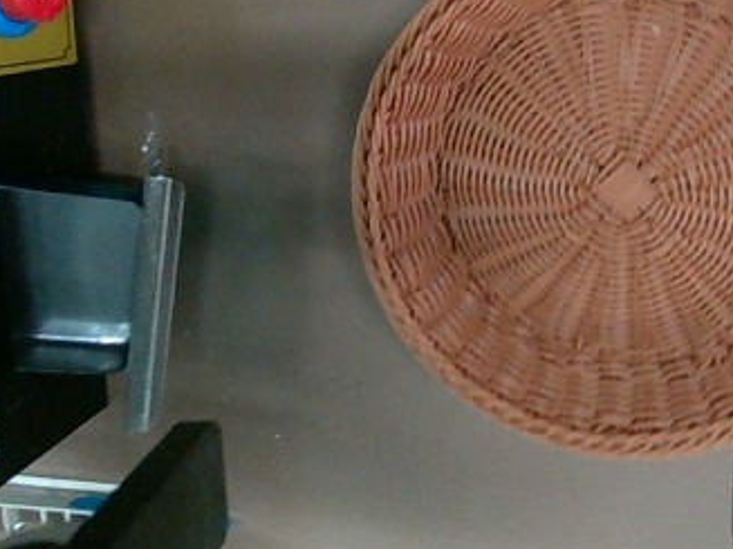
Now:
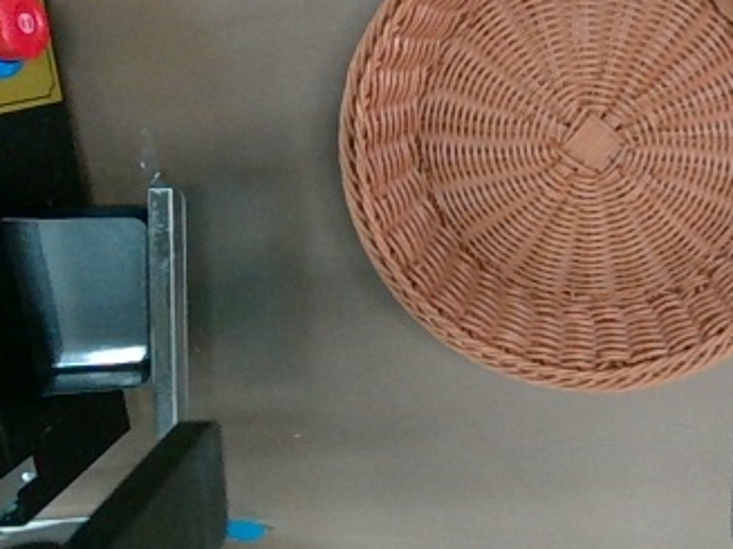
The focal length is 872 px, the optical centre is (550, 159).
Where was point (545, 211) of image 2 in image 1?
[563, 254]
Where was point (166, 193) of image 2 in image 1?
[165, 184]
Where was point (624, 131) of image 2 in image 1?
[659, 183]
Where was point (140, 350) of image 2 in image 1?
[122, 333]
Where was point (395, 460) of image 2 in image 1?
[373, 478]
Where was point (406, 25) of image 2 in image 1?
[440, 40]
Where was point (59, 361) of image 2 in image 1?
[39, 332]
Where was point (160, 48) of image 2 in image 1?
[184, 21]
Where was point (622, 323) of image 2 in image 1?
[627, 384]
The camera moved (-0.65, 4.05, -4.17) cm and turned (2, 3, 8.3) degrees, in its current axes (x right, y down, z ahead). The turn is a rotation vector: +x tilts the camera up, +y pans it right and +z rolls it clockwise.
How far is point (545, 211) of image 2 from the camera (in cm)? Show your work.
Same point in image 1: (563, 254)
Lens distortion: small
With the camera's turn undone = (563, 254) rotated by (-2, -3, -8.3) degrees = (533, 285)
Disparity in y = 285 - 211 = 74 px
Pixels from centre = 285 - 159 = 126 px
Depth = (focal length * move down - pixels from centre * move ahead) / disparity = (872 * 4.05 - 126 * (-4.17)) / 74 = (3531.6 - (-525.42)) / 74 = 4057.02 / 74 = 54.8 cm
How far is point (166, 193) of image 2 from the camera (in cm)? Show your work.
Same point in image 1: (165, 184)
Lens distortion: small
With the camera's turn undone = (165, 184) rotated by (-2, -3, -8.3) degrees = (118, 276)
Disparity in y = 276 - 193 = 83 px
Pixels from centre = 276 - 159 = 117 px
Depth = (focal length * move down - pixels from centre * move ahead) / disparity = (872 * 4.05 - 117 * (-4.17)) / 83 = (3531.6 - (-487.89)) / 83 = 4019.49 / 83 = 48.4 cm
